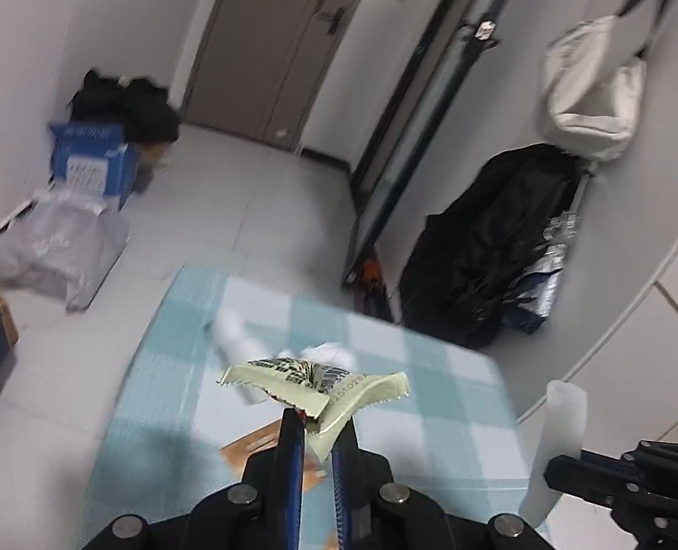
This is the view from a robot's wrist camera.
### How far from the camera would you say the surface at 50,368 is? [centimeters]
61.6 cm.

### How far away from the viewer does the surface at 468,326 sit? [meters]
0.641 m.

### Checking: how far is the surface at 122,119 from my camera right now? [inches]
38.0 in.

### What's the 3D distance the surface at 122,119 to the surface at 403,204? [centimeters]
103.2 cm.

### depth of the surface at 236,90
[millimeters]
2239 mm.

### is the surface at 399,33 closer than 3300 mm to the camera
Yes.

